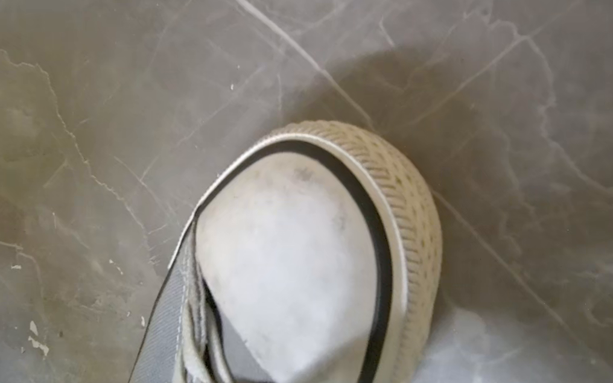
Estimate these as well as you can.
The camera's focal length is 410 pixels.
- Please report the distance between the lens and the spot at <315, 208>.
(a) 4.0 inches (b) 15.1 inches (c) 7.7 inches (d) 29.3 inches
- a
- Estimate how far from the lens the spot at <61, 124> is.
(a) 9.5 inches (b) 5.1 inches (c) 17.5 inches
- a
- Is it the spot at <338, 111> or the spot at <405, 248> that's farther from the camera?
(a) the spot at <338, 111> (b) the spot at <405, 248>
- a
- Depth of the spot at <152, 53> from the viewer?
(a) 3.8 inches (b) 7.8 inches
- b
